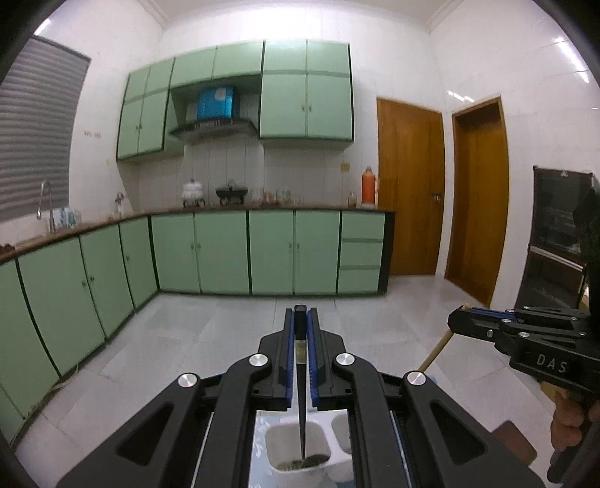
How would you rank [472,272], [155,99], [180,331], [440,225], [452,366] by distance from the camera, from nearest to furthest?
[452,366] < [180,331] < [155,99] < [472,272] < [440,225]

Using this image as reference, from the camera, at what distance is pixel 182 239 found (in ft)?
5.841

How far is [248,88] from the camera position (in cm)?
176.2

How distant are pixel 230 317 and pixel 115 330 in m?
0.905

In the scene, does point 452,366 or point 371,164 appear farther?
point 371,164

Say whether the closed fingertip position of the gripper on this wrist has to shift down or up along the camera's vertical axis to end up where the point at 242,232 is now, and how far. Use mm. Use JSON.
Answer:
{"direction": "up", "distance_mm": 215}

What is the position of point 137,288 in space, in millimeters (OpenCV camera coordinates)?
(-1330, 268, 1528)

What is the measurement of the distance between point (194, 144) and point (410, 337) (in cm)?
263.1

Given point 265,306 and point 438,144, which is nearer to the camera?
point 265,306

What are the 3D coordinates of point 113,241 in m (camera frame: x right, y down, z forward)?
(-1.317, -0.095, 1.236)

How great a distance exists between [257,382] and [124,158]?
2.552 metres

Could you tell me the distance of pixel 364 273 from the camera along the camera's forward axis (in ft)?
6.207

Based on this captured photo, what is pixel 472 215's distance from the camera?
6.639 ft

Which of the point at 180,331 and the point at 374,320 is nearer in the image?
the point at 180,331

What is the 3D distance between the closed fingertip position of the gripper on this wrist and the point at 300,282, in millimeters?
1786

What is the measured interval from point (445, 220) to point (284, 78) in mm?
2285

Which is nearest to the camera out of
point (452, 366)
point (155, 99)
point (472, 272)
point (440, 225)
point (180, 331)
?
point (452, 366)

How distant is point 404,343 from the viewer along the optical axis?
130.3cm

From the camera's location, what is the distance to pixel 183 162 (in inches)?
82.36

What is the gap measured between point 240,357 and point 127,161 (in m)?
2.253

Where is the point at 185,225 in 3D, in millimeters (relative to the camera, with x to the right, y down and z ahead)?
(-953, -250, 1750)

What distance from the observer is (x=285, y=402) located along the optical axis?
0.204 ft

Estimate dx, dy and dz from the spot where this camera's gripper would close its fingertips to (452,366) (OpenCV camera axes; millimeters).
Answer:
(897, 619, 887)

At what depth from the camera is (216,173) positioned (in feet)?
7.015

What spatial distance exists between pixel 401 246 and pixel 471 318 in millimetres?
2505

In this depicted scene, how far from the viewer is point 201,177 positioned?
214.2cm

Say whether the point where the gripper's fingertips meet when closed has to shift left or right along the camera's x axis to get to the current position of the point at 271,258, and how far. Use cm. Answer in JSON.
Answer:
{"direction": "left", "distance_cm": 22.7}
